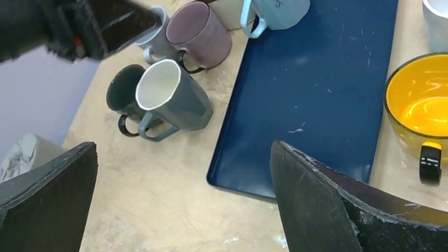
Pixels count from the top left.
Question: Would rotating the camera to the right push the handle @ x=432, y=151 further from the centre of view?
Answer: no

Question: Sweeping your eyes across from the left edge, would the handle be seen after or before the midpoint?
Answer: after

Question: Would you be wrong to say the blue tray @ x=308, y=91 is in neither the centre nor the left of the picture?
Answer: no

